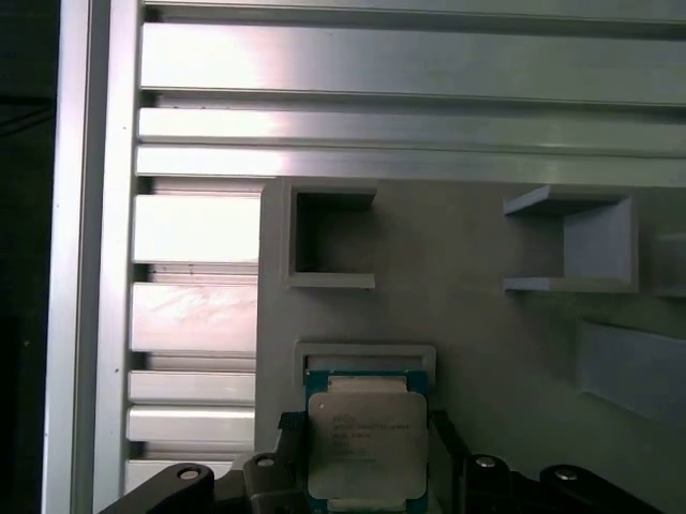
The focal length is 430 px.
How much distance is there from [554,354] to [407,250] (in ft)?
0.263

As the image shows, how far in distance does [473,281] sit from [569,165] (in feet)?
0.239

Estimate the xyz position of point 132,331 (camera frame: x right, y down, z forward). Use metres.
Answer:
(-0.094, 0.032, 0.191)

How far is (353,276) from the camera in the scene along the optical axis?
147 mm

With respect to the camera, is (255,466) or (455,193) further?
(455,193)

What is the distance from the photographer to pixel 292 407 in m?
0.182

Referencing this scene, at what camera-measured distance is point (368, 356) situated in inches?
6.47

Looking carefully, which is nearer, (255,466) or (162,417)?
(255,466)

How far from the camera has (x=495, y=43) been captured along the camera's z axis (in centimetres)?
19.8

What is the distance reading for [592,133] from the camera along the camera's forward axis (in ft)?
0.650

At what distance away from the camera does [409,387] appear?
15.8cm

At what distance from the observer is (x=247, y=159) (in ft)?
0.638

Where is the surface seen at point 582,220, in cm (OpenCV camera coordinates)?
(10.0, -1.7, 17.4)

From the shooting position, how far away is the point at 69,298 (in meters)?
0.190

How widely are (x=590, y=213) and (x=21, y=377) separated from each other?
4.104 feet

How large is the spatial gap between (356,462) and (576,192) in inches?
4.87

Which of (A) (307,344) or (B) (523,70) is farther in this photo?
(B) (523,70)

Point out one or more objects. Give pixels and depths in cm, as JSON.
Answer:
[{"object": "cpu", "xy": [366, 449], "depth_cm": 14.9}]
